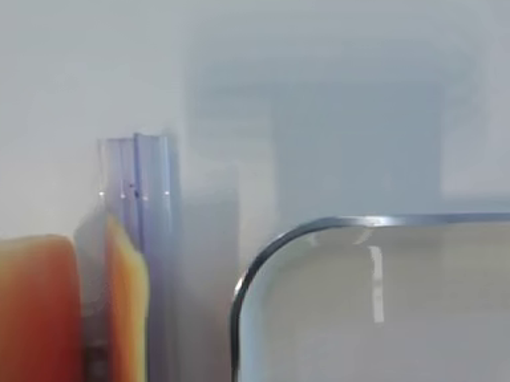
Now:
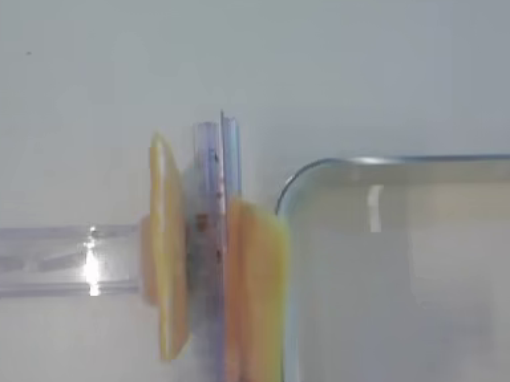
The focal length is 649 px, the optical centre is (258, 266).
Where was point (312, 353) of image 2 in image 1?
out of view
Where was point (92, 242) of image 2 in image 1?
out of view
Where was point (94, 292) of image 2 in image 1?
out of view
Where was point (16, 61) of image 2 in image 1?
out of view
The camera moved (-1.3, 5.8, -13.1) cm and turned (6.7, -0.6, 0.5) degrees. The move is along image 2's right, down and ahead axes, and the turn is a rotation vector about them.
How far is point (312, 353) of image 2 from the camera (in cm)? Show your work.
Match in image 1: out of view, so can't triangulate
Depth ≈ 33.2 cm
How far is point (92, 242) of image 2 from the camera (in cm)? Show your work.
Match in image 1: out of view, so can't triangulate
Depth ≈ 32.2 cm
